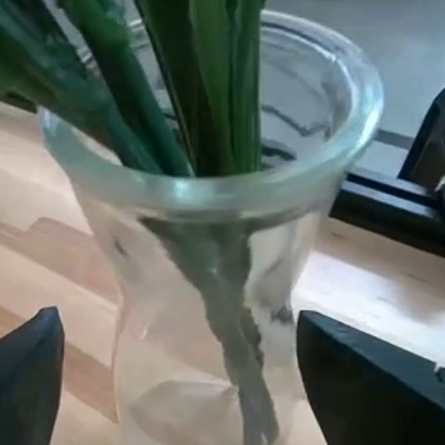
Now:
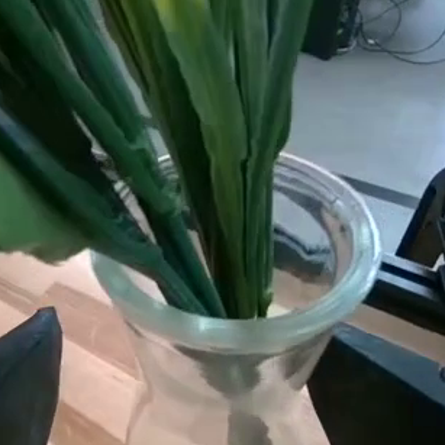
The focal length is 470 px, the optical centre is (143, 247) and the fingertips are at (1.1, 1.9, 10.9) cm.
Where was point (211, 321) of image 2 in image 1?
[180, 185]
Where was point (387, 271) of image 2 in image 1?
[385, 192]
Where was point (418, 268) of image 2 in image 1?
[419, 189]
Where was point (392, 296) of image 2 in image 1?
[390, 218]
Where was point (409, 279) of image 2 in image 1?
[409, 199]
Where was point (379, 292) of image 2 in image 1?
[376, 213]
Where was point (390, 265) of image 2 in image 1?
[389, 187]
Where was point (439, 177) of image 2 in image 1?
[443, 95]
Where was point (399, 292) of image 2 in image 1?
[397, 213]
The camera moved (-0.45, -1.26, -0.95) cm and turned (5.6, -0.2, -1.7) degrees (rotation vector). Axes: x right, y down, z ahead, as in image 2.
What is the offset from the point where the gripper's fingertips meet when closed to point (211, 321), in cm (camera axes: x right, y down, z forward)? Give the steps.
Same point in image 1: (180, 185)
Lens distortion: small
Corrected for the turn = (180, 185) rotated by (-5.6, 0.2, 1.7) degrees = (182, 232)
Parallax in y = 232 − 321 = -89 px
Pixels from centre = 232 − 247 = -15 px
Depth = (focal length × move down − pixels from centre × move ahead) ÷ parallax = (470 × (-1.26) − (-15) × (-0.95)) ÷ (-89) = (-592.2 − 14.25) ÷ (-89) = -606.45 ÷ (-89) = 6.8 cm
Right of the camera = (x − centre x) × depth ÷ focal length = (211 − 143) × 6.8 ÷ 470 = 1.0 cm
Down from the camera = (y − centre y) × depth ÷ focal length = (321 − 247) × 6.8 ÷ 470 = 1.1 cm
From the fingertips = (right, down, depth) − fingertips = (1.0, 1.1, 6.8) − (1.1, 1.9, 10.9) = (-0.1, -0.8, -4.1) cm
Between the fingers? no
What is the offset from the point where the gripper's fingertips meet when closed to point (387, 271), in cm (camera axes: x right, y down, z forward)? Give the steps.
Same point in image 1: (385, 192)
Lens distortion: small
Corrected for the turn = (385, 192) rotated by (-5.6, 0.2, 1.7) degrees = (386, 245)
Parallax in y = 245 − 271 = -26 px
Pixels from centre = 245 − 247 = -2 px
Depth = (focal length × move down − pixels from centre × move ahead) ÷ parallax = (470 × (-1.26) − (-2) × (-0.95)) ÷ (-26) = (-592.2 − 1.9) ÷ (-26) = -594.1 ÷ (-26) = 22.9 cm
Right of the camera = (x − centre x) × depth ÷ focal length = (387 − 143) × 22.9 ÷ 470 = 11.9 cm
Down from the camera = (y − centre y) × depth ÷ focal length = (271 − 247) × 22.9 ÷ 470 = 1.2 cm
From the fingertips = (right, down, depth) − fingertips = (11.9, 1.2, 22.9) − (1.1, 1.9, 10.9) = (10.8, -0.7, 12.0) cm
Between the fingers? no
